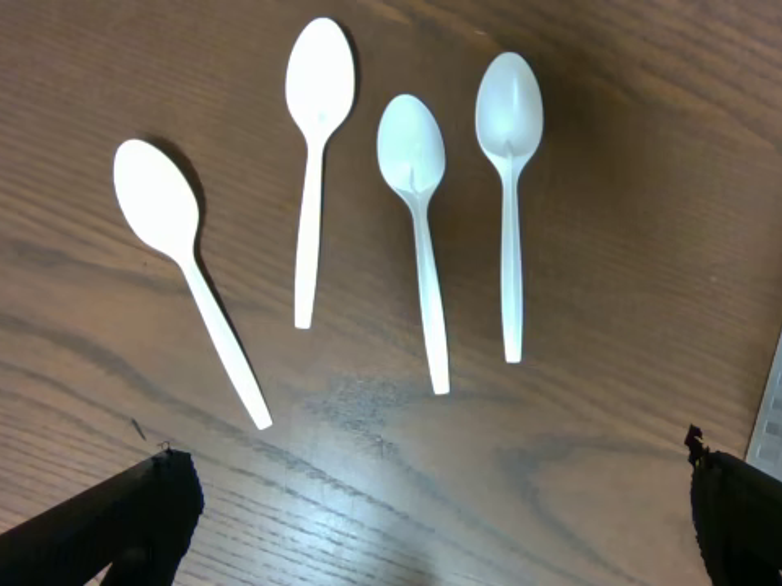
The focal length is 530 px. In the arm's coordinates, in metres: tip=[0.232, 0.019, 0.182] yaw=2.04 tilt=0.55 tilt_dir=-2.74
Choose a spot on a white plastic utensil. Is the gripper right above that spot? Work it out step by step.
White plastic utensil: at (321, 67)
Going straight down, the gripper lands at: (423, 389)
Offset right in the image ≈ -0.058 m
Offset up in the image ≈ 0.176 m
Image right, in the arm's axes = (cos(yaw), sin(yaw)) = (cos(2.04), sin(2.04)) = (-0.452, 0.892)
Image up, in the arm's axes = (-sin(yaw), cos(yaw)) = (-0.892, -0.452)
Move = offset right × image right + offset up × image up = -0.058 × (-0.452, 0.892) + 0.176 × (-0.892, -0.452) = (-0.131, -0.131) m
Goal = tip + move = (0.232, 0.019) + (-0.131, -0.131) = (0.101, -0.112) m
Length of the move = √((-0.131)² + (-0.131)²) = 0.185 m
Lined up (within 0.02 m)? 0.185 ≥ 0.02, so no
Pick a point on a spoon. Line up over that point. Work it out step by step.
Spoon: at (153, 192)
Going straight down, the gripper lands at: (423, 389)
Offset right in the image ≈ -0.146 m
Offset up in the image ≈ 0.104 m
Image right, in the arm's axes = (cos(yaw), sin(yaw)) = (cos(2.04), sin(2.04)) = (-0.452, 0.892)
Image up, in the arm's axes = (-sin(yaw), cos(yaw)) = (-0.892, -0.452)
Move = offset right × image right + offset up × image up = -0.146 × (-0.452, 0.892) + 0.104 × (-0.892, -0.452) = (-0.027, -0.177) m
Goal = tip + move = (0.232, 0.019) + (-0.027, -0.177) = (0.205, -0.158) m
Length of the move = √((-0.027)² + (-0.177)²) = 0.179 m
Already lined up (within 0.02 m)? 0.179 ≥ 0.02, so no
